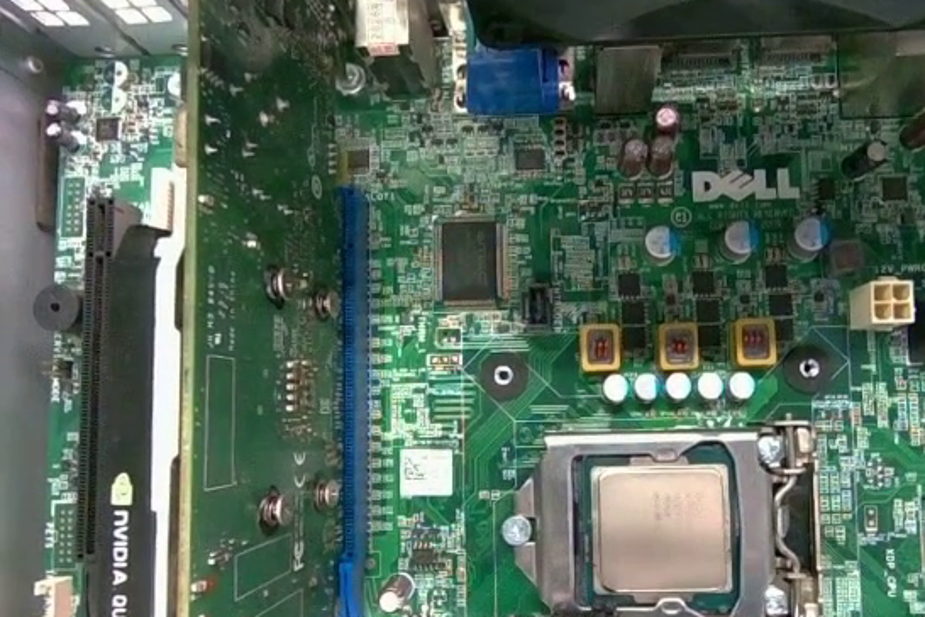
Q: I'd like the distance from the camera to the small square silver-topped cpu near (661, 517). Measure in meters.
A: About 0.158m from the camera.
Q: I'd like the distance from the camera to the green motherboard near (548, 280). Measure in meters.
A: About 0.169m from the camera.
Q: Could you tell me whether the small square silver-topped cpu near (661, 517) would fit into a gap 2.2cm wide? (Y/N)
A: N
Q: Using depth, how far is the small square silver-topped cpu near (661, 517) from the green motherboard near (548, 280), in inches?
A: Roughly 2.5in in a straight line.
